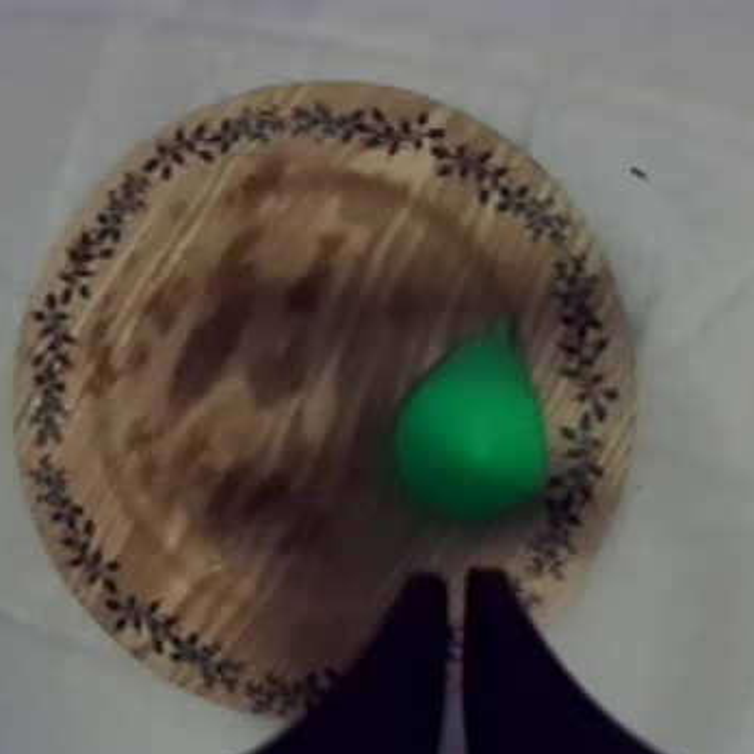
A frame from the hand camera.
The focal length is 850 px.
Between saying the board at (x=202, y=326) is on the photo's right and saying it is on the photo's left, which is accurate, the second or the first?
the second

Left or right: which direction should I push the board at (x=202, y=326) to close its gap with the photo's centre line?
right

